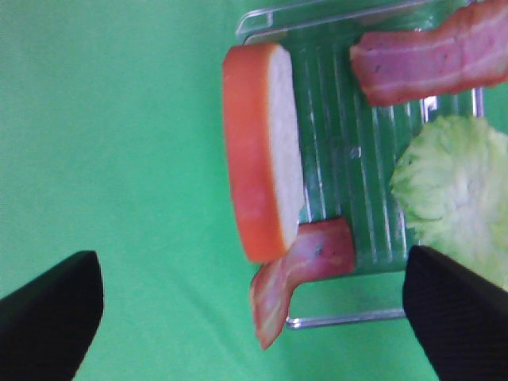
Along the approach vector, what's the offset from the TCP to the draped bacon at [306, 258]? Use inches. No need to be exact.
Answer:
6 inches
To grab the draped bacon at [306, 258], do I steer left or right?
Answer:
right
